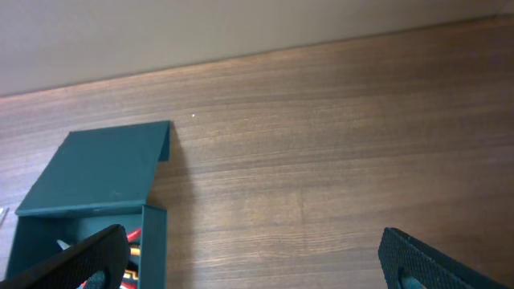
Input: Would someone who claims the lid located at [97, 176] lies left of the image centre be mistaken?
Output: no
Input: If the lid located at [97, 176] slid sideways at a constant speed, which way, right or left, would get it out of the photo sooner?
Output: left
